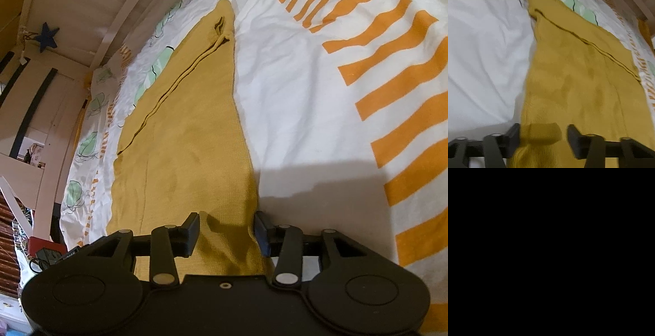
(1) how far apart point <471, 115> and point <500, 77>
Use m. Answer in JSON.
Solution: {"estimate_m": 0.053}
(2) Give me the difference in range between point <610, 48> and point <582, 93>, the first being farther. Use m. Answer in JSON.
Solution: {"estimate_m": 0.184}
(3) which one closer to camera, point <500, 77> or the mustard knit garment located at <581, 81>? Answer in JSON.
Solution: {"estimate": "point <500, 77>"}
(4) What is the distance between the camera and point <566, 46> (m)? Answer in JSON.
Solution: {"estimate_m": 0.274}
